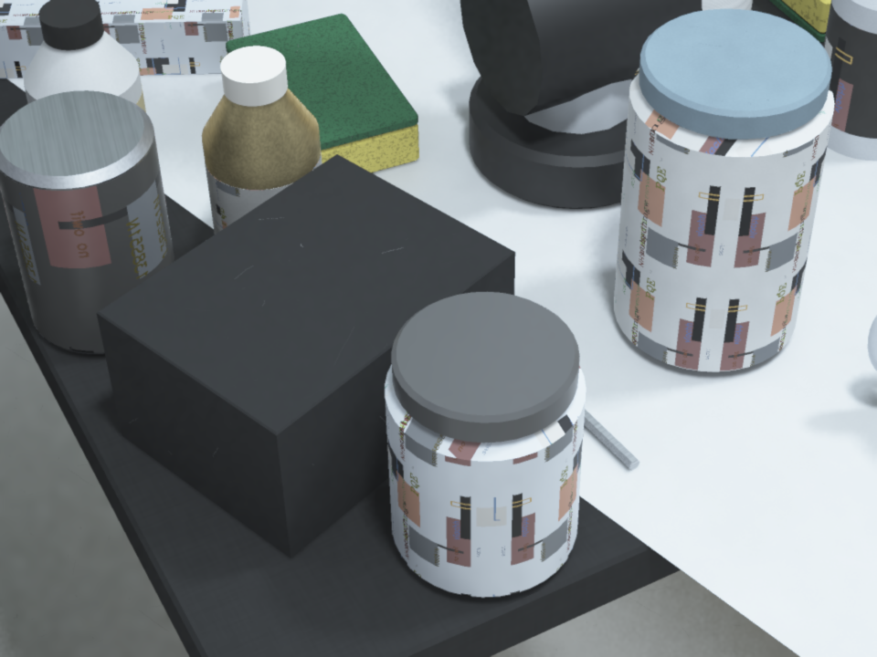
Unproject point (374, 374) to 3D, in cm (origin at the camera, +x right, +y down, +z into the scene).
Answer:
(-2.7, 1.9, 71.3)

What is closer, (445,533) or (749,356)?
(445,533)

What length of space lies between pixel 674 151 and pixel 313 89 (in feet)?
0.901

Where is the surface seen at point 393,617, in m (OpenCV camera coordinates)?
(-0.019, 0.121, 0.707)

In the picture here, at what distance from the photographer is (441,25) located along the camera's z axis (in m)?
1.035

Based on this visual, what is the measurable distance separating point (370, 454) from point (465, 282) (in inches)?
3.40

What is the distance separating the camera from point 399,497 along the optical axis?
0.696m

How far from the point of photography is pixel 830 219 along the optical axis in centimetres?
89.3

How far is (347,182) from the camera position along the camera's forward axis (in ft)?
2.609

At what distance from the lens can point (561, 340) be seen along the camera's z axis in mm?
669

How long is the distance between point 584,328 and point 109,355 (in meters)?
0.235

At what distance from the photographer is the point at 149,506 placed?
2.473ft

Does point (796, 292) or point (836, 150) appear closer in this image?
point (796, 292)

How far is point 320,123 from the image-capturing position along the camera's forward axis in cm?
91.1

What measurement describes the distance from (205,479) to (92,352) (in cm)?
11.2

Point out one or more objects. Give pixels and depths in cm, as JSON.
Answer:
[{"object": "jar", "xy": [485, 443], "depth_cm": 65.0}]

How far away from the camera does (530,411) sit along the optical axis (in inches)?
25.29

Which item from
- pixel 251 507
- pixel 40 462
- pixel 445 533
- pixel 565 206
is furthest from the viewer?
pixel 40 462
